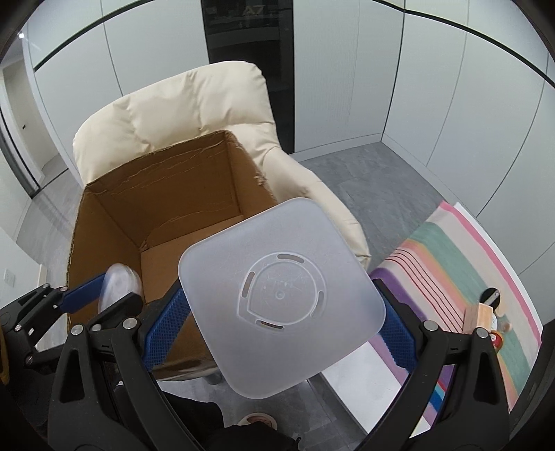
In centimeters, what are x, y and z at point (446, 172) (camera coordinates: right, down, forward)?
(101.0, -27.8, 96.5)

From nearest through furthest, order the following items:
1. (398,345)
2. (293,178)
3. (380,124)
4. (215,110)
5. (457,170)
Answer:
(398,345) < (293,178) < (215,110) < (457,170) < (380,124)

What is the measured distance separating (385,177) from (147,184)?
122.9 cm

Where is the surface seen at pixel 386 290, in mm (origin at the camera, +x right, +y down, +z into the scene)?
(53, 35, 91)

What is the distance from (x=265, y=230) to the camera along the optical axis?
10.0 centimetres

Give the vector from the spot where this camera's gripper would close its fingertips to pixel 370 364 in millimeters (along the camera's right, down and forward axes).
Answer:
(139, 184, 116)

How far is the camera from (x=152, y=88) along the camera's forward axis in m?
0.372

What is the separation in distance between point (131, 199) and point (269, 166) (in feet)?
0.964

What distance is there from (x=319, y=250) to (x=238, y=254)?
1.46 inches

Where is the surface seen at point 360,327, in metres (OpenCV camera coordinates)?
(0.036, 0.048, 0.081)

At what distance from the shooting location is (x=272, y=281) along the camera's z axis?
0.090 meters

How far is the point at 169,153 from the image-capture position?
302 millimetres

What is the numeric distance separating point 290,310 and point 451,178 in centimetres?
136.8

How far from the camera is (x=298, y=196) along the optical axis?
391mm

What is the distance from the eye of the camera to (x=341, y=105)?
1.058m

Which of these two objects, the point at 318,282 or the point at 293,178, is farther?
the point at 293,178

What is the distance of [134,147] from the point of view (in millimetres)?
400

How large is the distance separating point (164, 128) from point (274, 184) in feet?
0.975

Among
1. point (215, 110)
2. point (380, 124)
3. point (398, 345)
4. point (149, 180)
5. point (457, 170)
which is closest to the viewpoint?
point (398, 345)

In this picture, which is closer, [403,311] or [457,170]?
[403,311]

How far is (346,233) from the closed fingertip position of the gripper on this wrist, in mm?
219

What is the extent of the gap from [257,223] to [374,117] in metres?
1.458

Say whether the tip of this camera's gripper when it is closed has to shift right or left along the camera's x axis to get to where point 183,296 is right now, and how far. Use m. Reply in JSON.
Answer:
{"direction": "left", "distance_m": 0.048}

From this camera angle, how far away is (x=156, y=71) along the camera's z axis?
57.3 cm

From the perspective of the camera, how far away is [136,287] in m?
0.129

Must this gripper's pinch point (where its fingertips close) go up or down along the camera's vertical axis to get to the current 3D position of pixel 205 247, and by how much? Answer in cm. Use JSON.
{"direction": "up", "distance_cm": 2.3}

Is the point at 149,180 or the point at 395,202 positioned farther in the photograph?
the point at 395,202
